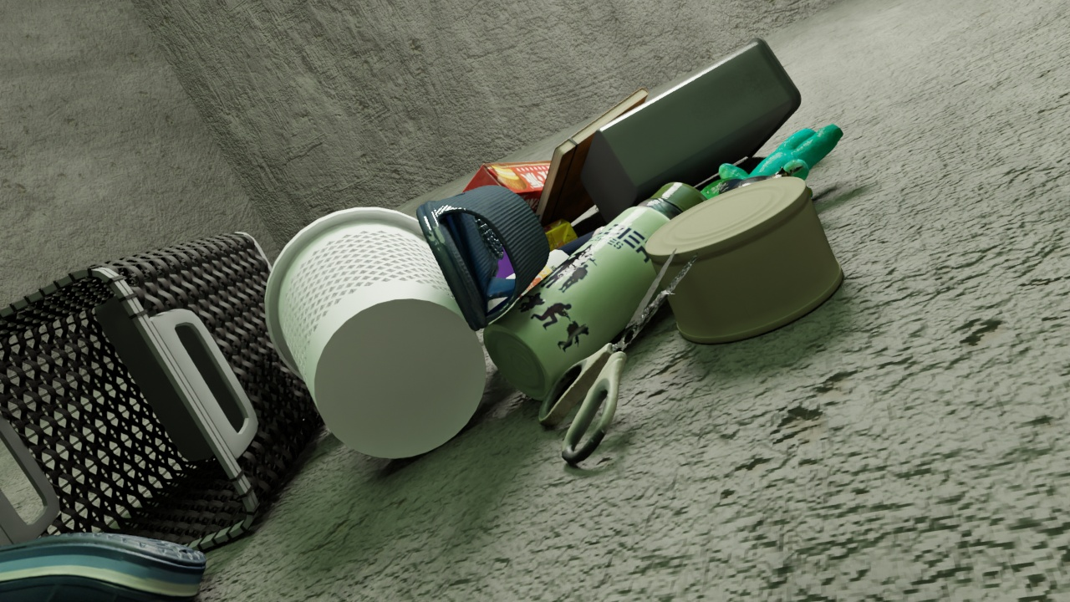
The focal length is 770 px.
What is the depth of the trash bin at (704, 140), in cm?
93.6
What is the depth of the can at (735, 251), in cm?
57.7
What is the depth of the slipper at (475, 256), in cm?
63.4
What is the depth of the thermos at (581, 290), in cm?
64.2
